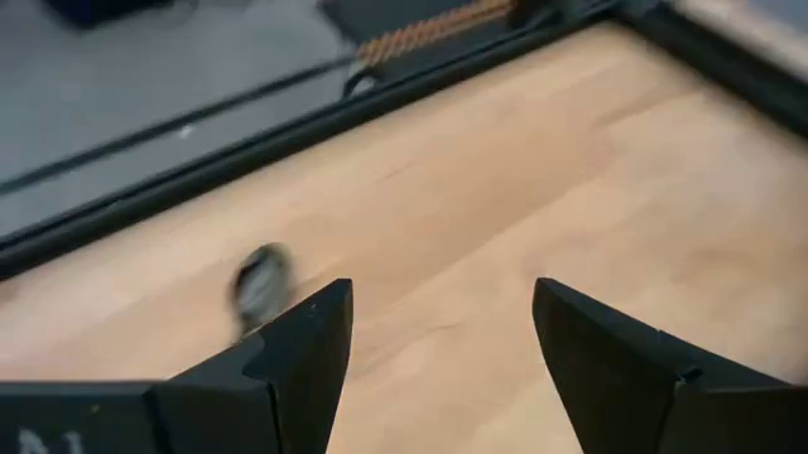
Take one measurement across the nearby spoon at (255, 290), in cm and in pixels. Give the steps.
Actual size: about 4.3 cm
Edge pixels: (229, 295), (293, 285)
Size in pixels = sqrt((293 - 229)^2 + (295 - 285)^2) = 65 px
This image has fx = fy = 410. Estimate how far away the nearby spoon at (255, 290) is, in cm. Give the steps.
Distance = focal length * actual size / size in pixels = 410 * 4.3 / 65 = 27.1 cm
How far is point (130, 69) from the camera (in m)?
1.691
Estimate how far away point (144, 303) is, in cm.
27.6
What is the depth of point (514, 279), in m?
0.295
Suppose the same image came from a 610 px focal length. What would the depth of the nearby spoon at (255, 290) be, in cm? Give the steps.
Distance = focal length * actual size / size in pixels = 610 * 4.3 / 65 = 40.4 cm
